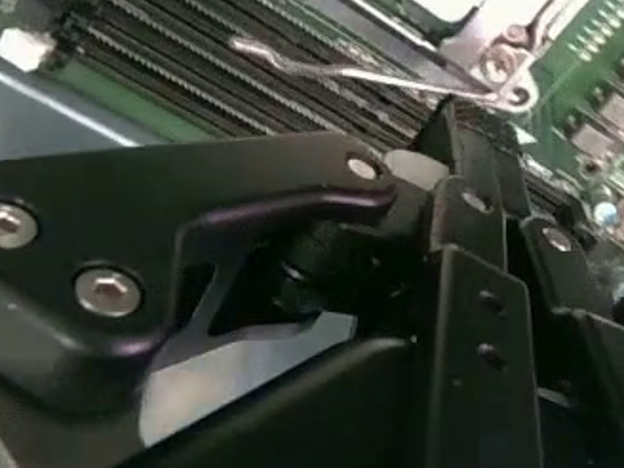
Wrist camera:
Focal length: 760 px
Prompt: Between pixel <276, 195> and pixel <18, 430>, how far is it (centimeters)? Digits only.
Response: 4.2

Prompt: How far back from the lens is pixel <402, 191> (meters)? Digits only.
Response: 0.124

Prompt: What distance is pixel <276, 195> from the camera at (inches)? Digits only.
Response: 4.0

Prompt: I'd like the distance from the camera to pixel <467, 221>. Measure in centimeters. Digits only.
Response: 11.7

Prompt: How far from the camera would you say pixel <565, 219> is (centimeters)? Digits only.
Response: 20.7

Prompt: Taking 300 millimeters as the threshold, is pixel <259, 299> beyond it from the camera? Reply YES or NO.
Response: NO

